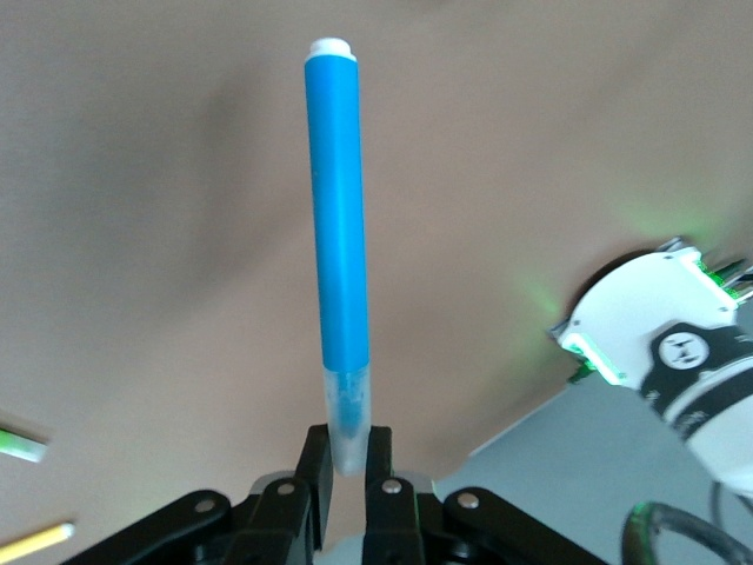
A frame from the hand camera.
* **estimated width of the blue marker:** 1.5 cm
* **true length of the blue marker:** 13.4 cm
